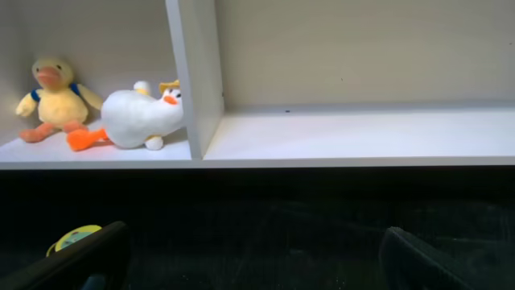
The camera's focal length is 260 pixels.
Query: Fingertips: closer than 20 centimetres to the yellow plush duck at pixel 59,96? Answer in JSON.
Result: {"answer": false}
